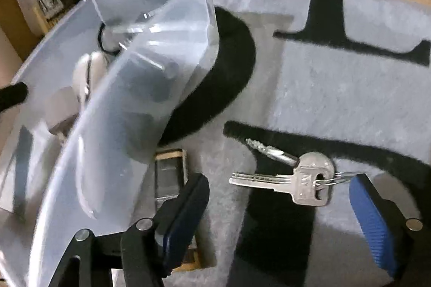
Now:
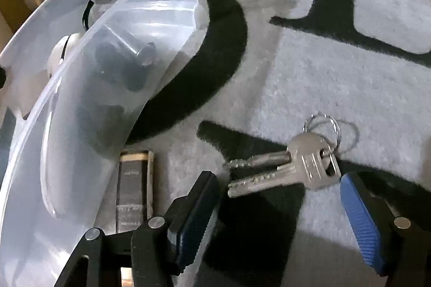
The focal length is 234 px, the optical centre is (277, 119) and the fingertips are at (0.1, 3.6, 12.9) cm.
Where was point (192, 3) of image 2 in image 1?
[205, 23]
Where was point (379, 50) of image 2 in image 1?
[368, 53]
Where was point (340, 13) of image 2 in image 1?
[332, 23]
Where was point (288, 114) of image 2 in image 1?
[299, 110]
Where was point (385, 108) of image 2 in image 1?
[379, 99]
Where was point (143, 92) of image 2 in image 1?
[168, 103]
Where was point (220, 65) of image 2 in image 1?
[235, 75]
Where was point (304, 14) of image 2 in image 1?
[301, 27]
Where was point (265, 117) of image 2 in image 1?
[280, 114]
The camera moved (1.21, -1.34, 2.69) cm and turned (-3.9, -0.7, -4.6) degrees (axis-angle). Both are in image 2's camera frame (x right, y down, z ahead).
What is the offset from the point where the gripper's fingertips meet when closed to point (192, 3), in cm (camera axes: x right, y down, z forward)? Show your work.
Same point in image 1: (205, 23)
Lens distortion: too large to triangulate
Depth by eye: about 16.8 cm
Right of the camera: about -7.1 cm
Down from the camera: about -9.7 cm
Offset = (right, down, depth) - fingertips = (-7.1, -9.7, 16.8) - (0.1, 3.6, 12.9) = (-7.2, -13.3, 3.9) cm
Between the fingers? no
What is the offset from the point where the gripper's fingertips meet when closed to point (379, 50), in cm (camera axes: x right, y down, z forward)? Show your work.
Same point in image 1: (368, 53)
Lens distortion: too large to triangulate
Depth by eye: about 17.6 cm
Right of the camera: about 8.4 cm
Down from the camera: about -5.8 cm
Offset = (right, down, depth) - fingertips = (8.4, -5.8, 17.6) - (0.1, 3.6, 12.9) = (8.3, -9.4, 4.7) cm
Between the fingers? no
